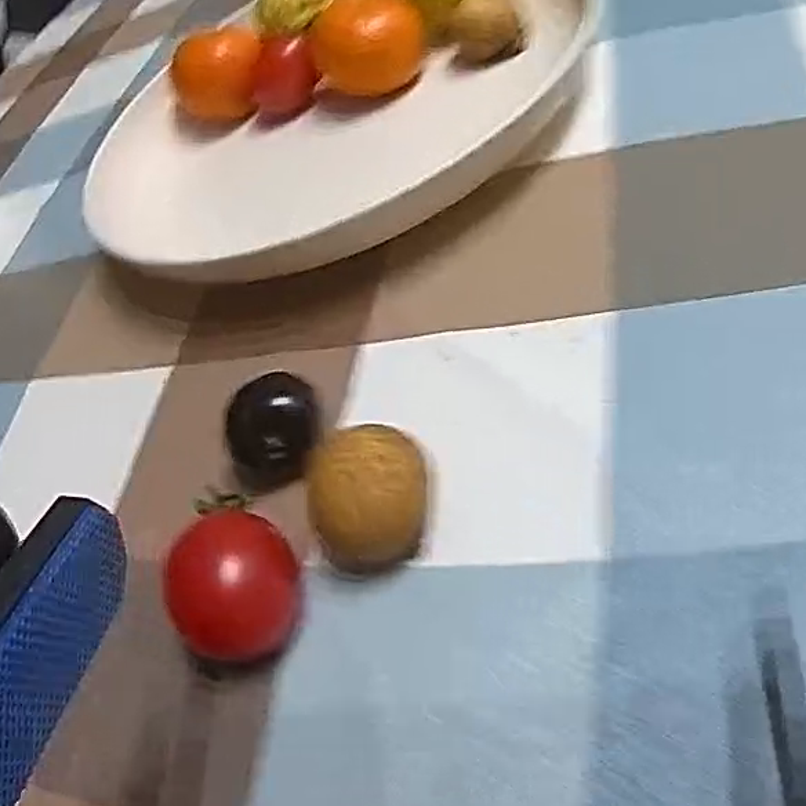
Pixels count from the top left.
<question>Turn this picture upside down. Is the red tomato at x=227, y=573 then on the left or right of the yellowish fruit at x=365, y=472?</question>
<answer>Right.</answer>
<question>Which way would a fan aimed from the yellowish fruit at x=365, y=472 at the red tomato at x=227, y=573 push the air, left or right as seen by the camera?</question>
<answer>Left.</answer>
